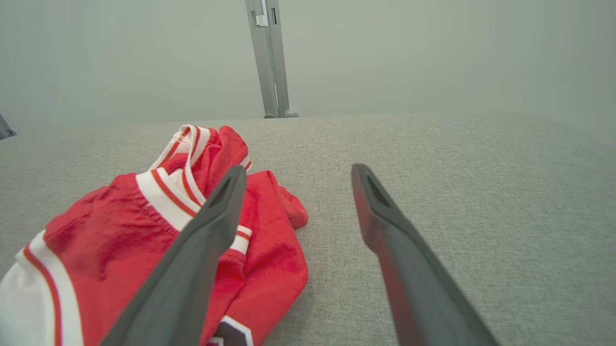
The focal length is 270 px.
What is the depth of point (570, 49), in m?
0.569
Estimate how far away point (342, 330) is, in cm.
16.0
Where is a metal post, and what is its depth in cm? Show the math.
Position in the image: (267, 39)
Edges: (251, 40), (282, 35)
Size in the image = √((282 - 251)² + (40 - 35)²) = 31 px
Actual size ≈ 7.8 cm
Distance = focal length × actual size / size in the image = 270 × 7.8 / 31 = 67.9 cm
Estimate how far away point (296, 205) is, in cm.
23.5
